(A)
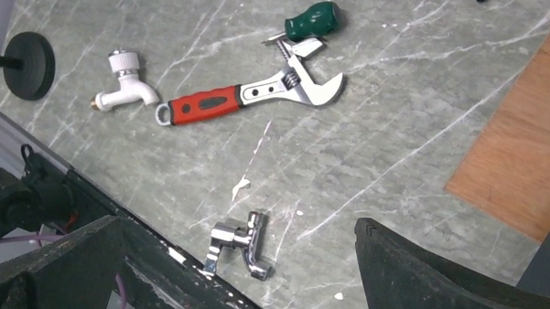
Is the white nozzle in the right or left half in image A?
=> Left.
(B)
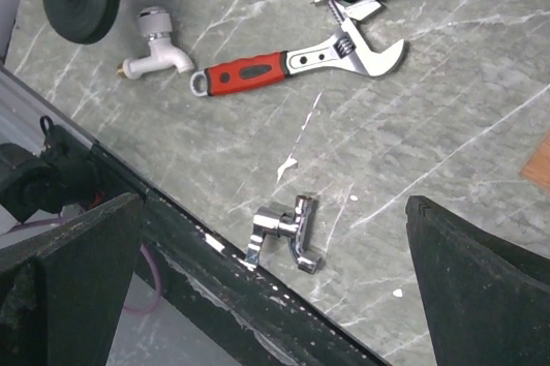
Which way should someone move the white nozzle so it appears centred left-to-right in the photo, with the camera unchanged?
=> Right.
